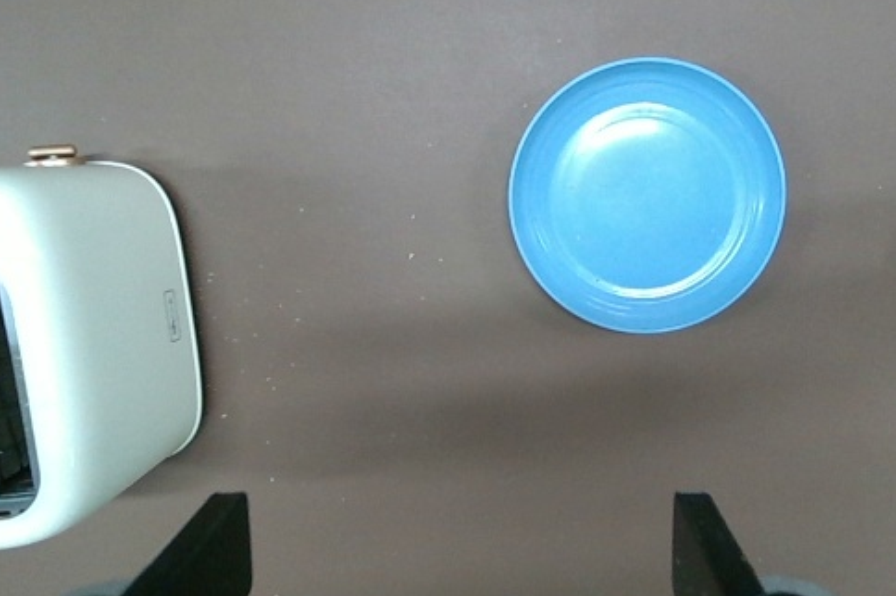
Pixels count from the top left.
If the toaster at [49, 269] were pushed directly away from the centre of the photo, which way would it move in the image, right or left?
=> left
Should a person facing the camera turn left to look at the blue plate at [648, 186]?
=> yes
